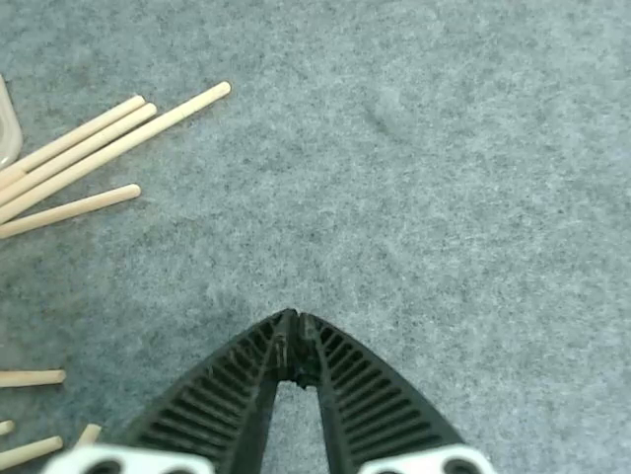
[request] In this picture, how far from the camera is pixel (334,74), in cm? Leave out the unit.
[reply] 21.0
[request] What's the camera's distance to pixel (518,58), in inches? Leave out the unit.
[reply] 8.2
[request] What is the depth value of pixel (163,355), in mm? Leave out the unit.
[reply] 161
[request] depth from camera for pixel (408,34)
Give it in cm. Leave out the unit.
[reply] 21.8
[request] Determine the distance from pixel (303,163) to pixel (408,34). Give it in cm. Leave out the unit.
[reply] 8.9
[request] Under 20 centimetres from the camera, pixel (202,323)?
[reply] yes
